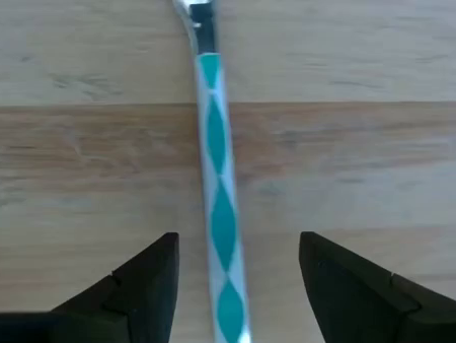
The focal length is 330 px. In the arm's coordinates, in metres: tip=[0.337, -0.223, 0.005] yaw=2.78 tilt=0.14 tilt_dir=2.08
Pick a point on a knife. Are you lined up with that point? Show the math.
Knife: at (220, 203)
Where the gripper would land: (234, 232)
Offset right in the picture ≈ -0.005 m
Offset up in the picture ≈ 0.011 m
Picture right, in the arm's axes = (cos(yaw), sin(yaw)) = (cos(2.78), sin(2.78)) = (-0.935, 0.354)
Picture up, in the arm's axes = (-sin(yaw), cos(yaw)) = (-0.354, -0.935)
Move = offset right × picture right + offset up × picture up = -0.005 × (-0.935, 0.354) + 0.011 × (-0.354, -0.935) = (0.001, -0.012) m
Goal = tip + move = (0.337, -0.223) + (0.001, -0.012) = (0.338, -0.235) m
Length of the move = √(0.001² + (-0.012)²) = 0.012 m
Lined up (within 0.02 m)? 0.012 < 0.02, so yes
